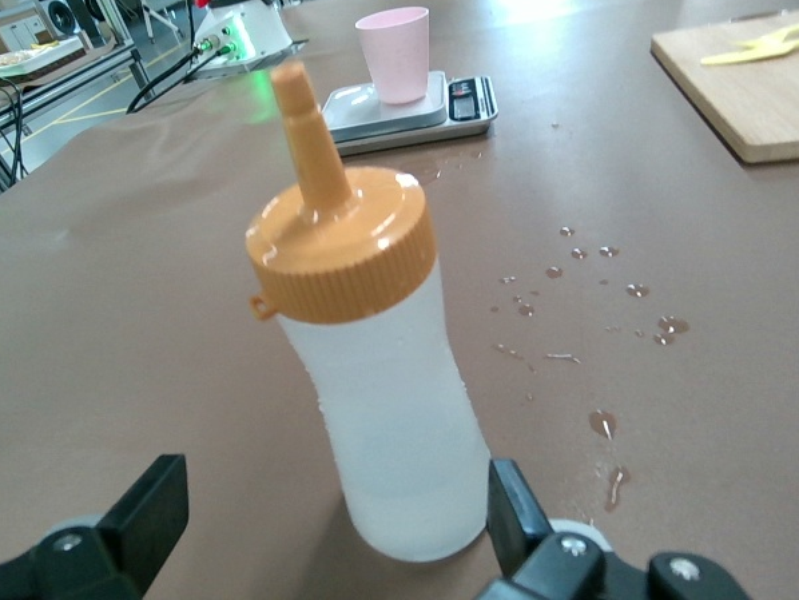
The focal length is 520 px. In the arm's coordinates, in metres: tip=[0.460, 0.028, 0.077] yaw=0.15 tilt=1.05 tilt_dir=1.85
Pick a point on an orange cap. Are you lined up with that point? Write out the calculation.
Orange cap: at (341, 246)
Where the gripper would land if lowered vertically: (397, 585)
Offset right in the picture ≈ 0.018 m, ignoring height (the point only appears left of the landing spot because of the viewpoint)
Offset up in the picture ≈ 0.014 m
Picture right, in the arm's axes = (cos(yaw), sin(yaw)) = (cos(0.15), sin(0.15)) = (0.989, 0.149)
Picture up, in the arm's axes = (-sin(yaw), cos(yaw)) = (-0.149, 0.989)
Move = offset right × picture right + offset up × picture up = 0.018 × (0.989, 0.149) + 0.014 × (-0.149, 0.989) = (0.016, 0.017) m
Target = tip + move = (0.460, 0.028) + (0.016, 0.017) = (0.476, 0.045) m
Length of the move = √(0.016² + 0.017²) = 0.023 m
Lined up (within 0.02 m)? 0.023 ≥ 0.02, so no
